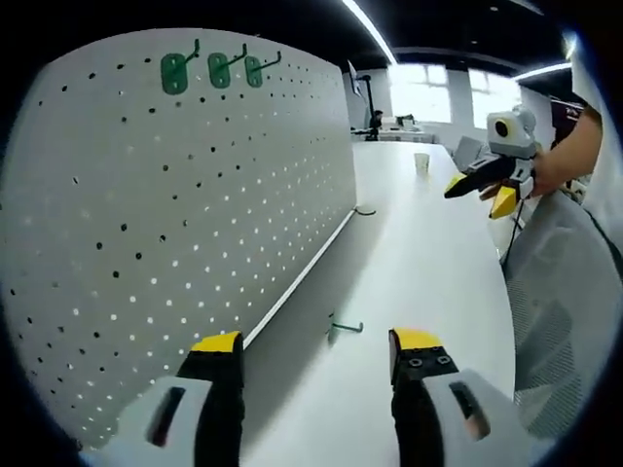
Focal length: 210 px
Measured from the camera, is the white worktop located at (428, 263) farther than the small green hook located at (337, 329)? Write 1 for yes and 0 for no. 1
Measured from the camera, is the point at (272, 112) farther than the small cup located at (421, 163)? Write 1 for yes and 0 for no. 0
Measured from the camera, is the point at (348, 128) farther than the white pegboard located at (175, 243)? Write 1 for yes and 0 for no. 1
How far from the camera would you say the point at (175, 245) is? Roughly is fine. 15 centimetres
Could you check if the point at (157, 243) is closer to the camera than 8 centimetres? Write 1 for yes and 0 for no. 0
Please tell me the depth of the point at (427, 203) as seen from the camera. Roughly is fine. 51 centimetres
